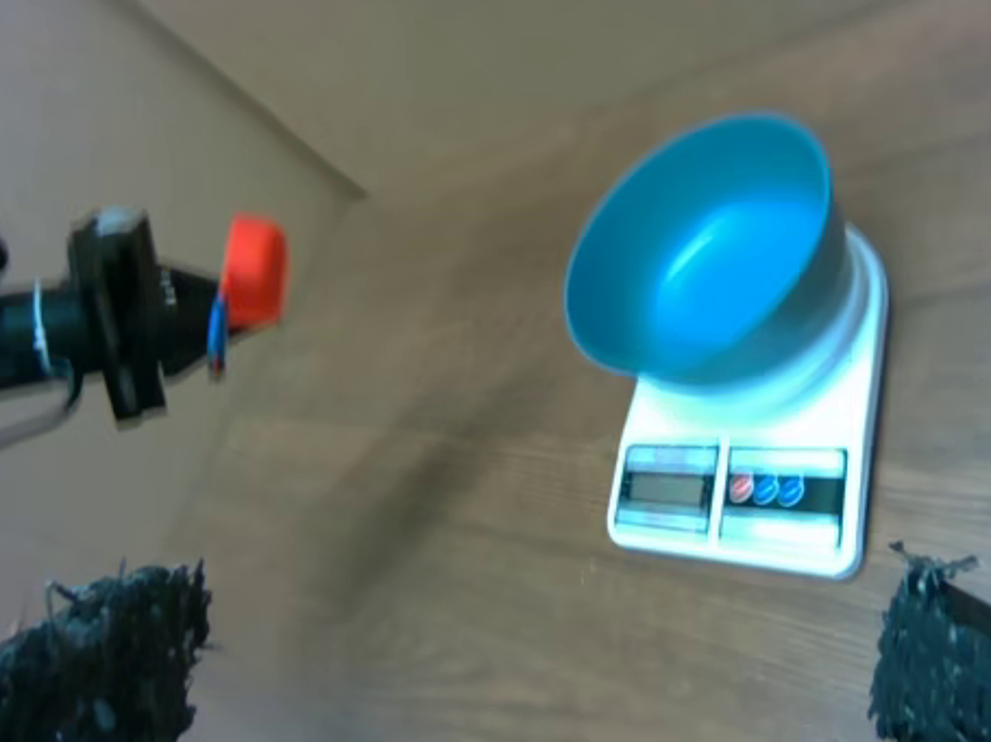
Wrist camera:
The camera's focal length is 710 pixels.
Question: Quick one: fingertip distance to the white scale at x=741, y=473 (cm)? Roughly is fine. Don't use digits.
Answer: Thirty-one centimetres.

